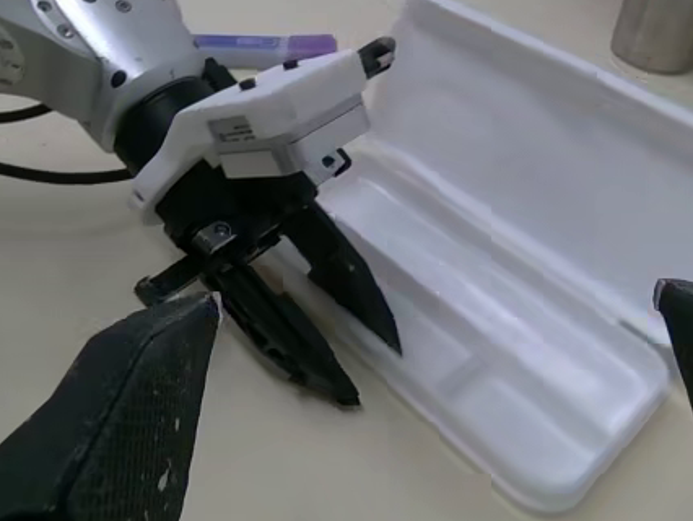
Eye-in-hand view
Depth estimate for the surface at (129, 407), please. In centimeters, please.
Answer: 7.0cm
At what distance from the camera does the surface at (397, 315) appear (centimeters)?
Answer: 29.5cm
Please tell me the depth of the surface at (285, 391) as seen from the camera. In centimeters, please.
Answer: 26.7cm
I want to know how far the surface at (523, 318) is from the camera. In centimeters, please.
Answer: 29.1cm
